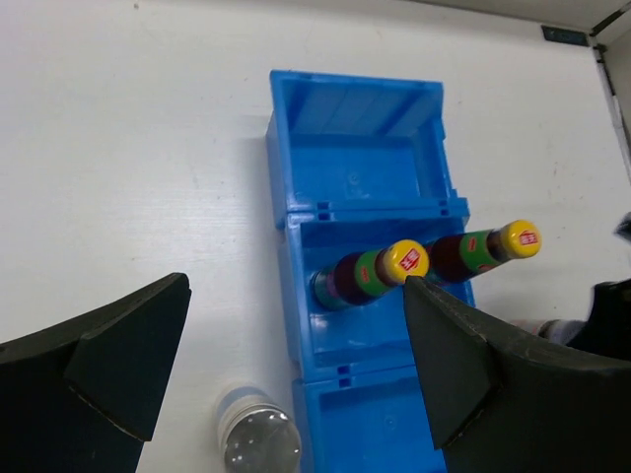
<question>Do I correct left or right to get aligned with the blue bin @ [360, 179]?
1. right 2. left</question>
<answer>1</answer>
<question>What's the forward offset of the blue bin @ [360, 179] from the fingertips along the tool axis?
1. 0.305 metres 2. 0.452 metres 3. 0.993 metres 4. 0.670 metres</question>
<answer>1</answer>
